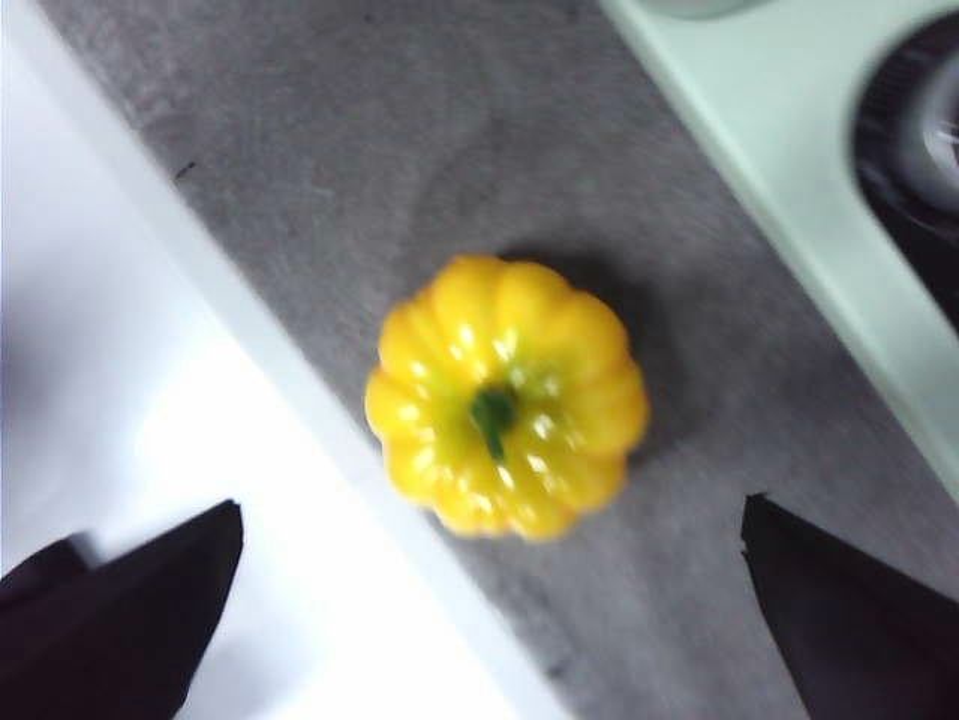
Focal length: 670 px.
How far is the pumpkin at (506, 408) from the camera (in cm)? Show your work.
Physical span: about 7.6 cm
Edge pixels: (472, 535), (545, 266)
Span in pixels = sqrt((545 - 472)^2 + (535 - 266)^2) = 279 px
Depth = focal length * physical span / span in pixels = 670 * 7.6 / 279 = 18.3 cm
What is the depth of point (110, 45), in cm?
23.8
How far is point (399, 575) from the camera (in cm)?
25.0
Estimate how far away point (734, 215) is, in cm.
21.0
